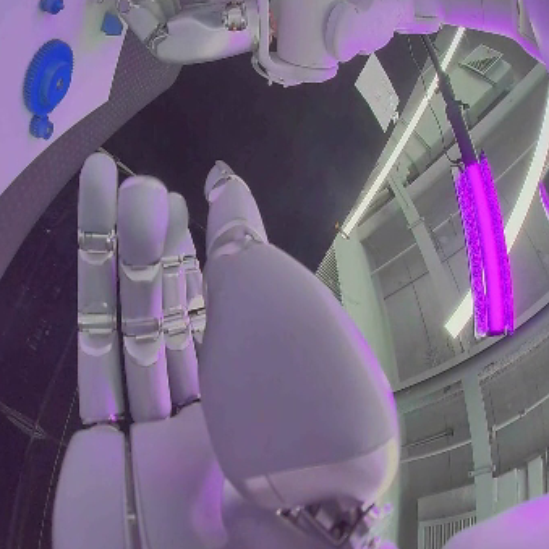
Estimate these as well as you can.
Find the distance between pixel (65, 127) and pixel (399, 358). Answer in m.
Measured in 3D, the distance from pixel (65, 127) to pixel (399, 358) is 3.22 m.

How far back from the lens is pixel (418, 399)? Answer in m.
The camera is separated from pixel (418, 399) by 1.59 m.

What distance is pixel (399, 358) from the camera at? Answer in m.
Judging by eye, pixel (399, 358) is 2.56 m from the camera.

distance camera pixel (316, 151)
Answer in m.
From the viewpoint of this photo, pixel (316, 151) is 1.04 m away.

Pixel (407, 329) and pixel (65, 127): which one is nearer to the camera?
Between pixel (407, 329) and pixel (65, 127), the one that comes first in depth is pixel (65, 127).

